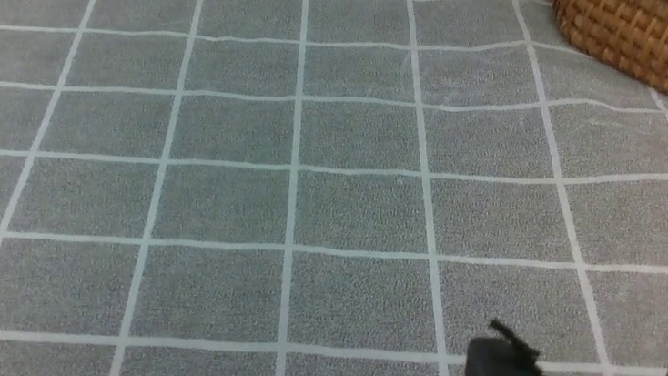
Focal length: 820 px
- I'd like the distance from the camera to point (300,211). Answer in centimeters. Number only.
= 28.6
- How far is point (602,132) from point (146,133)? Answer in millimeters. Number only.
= 175
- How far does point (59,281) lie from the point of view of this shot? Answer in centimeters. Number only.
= 25.7
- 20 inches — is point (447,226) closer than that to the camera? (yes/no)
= yes
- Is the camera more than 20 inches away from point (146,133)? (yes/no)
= no
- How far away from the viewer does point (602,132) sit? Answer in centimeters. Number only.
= 32.5
